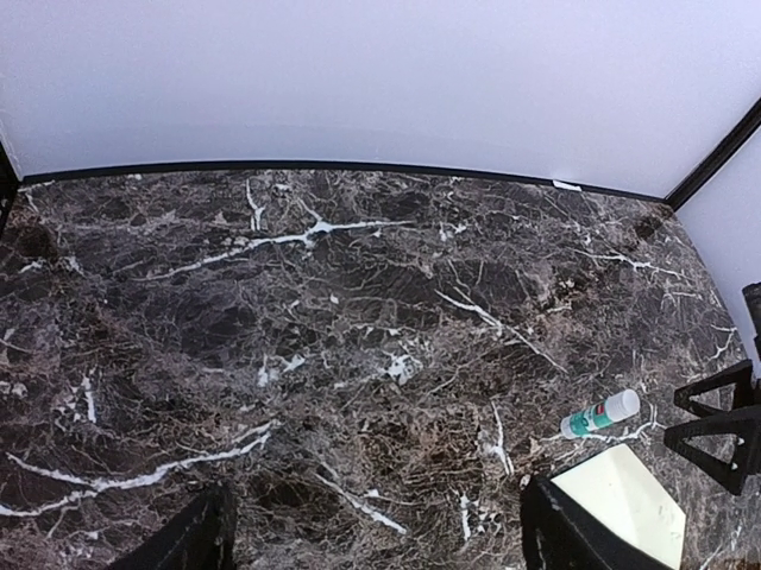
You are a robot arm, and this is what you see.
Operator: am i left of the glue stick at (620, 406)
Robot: yes
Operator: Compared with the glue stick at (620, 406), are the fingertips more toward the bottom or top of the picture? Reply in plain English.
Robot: The fingertips are closer to the bottom edge than the glue stick at (620, 406).
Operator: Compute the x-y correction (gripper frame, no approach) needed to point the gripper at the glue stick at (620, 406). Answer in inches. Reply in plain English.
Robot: In the gripper's frame, pointing the fingers straight at the glue stick at (620, 406) calls for a shift of 8.1 in right and 4.9 in down.
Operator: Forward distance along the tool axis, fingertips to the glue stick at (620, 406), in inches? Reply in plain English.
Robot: Counting only the direction the gripper points, the glue stick at (620, 406) is ahead of the jaw tips by 6.4 in.
